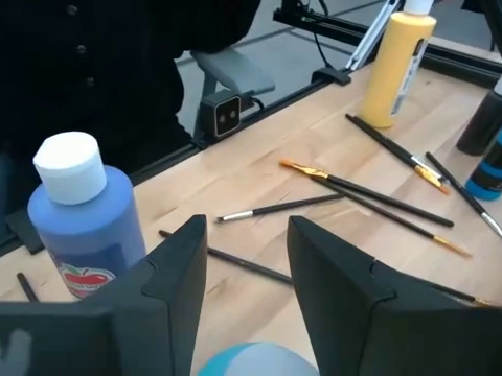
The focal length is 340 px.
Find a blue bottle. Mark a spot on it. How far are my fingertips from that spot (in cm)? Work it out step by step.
Where the fingertips would meet: at (252, 247), depth: about 10.9 cm
Blue bottle: at (87, 226), depth: about 14.9 cm
Forward = object depth - fingertip depth = 14.9 - 10.9 = 4.0 cm
Right of the fingertips: about -6.9 cm
Down from the fingertips: about -0.3 cm
Distance = sqrt(forward^2 + right^2 + down^2) = sqrt(4.0^2 + (-6.9)^2 + (-0.3)^2) = 8.0 cm
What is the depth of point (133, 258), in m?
0.177
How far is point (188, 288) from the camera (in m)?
0.074
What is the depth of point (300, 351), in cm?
24.5
